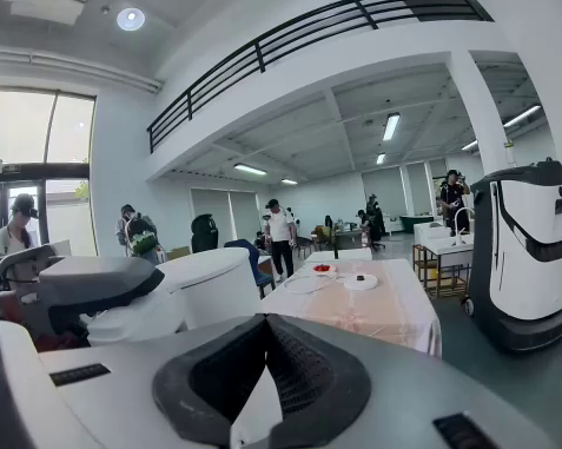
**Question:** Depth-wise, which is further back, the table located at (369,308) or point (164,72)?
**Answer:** Point (164,72).

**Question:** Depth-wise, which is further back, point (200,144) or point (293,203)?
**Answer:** Point (293,203).

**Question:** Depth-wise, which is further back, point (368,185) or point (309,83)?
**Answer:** Point (368,185).

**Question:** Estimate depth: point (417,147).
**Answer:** 14.4 feet.

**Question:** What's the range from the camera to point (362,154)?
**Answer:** 17.1 feet.

